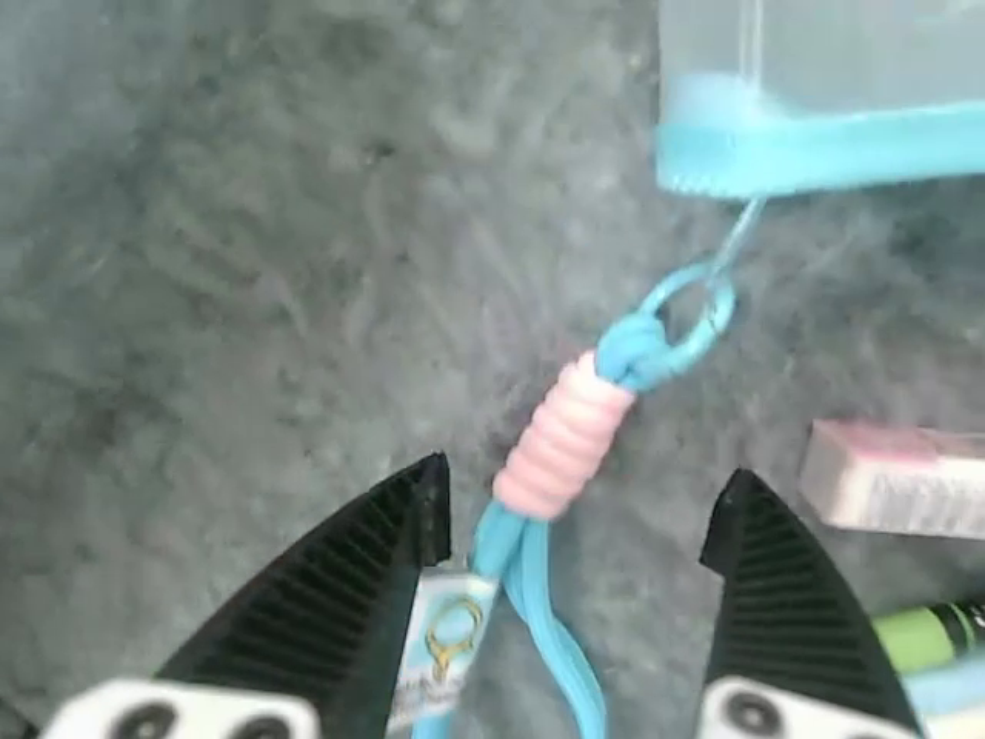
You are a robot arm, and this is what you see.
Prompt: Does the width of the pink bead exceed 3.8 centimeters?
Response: No

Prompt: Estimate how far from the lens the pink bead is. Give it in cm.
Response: 13.6

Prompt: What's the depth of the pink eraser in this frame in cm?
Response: 13.3

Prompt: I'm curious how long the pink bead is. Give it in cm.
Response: 3.2

